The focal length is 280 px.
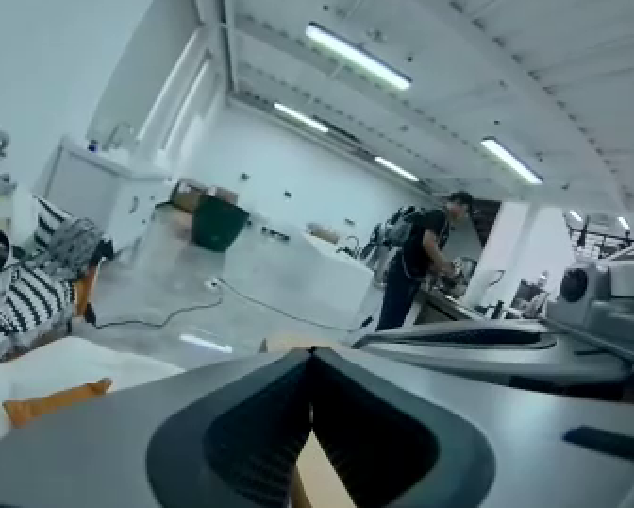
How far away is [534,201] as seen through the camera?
387.6cm

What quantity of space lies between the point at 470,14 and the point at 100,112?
298.2cm

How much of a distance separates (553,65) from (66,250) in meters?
3.456

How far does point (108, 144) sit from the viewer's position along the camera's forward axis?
1720mm

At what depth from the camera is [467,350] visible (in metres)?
0.103

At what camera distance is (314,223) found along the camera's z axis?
15.874ft

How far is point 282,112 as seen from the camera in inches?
171.86

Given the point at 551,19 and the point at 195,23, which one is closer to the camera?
the point at 551,19

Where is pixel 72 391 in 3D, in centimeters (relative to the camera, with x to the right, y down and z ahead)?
(-41.7, 25.8, 39.3)

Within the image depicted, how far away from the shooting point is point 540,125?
2.556 meters

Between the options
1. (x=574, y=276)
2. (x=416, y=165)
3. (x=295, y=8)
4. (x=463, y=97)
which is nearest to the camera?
(x=574, y=276)

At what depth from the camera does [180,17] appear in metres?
2.061

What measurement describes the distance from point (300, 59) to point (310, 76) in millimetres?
681

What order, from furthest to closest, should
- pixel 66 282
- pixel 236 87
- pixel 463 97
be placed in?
pixel 236 87
pixel 463 97
pixel 66 282

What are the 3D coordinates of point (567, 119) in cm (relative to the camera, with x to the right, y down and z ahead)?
(251.4, -122.3, 210.3)

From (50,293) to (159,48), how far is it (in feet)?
8.050

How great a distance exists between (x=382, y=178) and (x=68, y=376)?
16.128 feet

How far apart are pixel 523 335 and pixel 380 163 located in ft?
17.160

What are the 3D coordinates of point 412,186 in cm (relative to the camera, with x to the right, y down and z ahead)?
(175.1, -120.9, 496.6)

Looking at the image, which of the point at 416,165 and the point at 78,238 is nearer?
the point at 78,238

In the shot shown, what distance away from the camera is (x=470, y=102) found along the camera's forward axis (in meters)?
2.849

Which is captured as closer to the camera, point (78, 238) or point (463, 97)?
point (78, 238)

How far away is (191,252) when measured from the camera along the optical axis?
312.4 centimetres
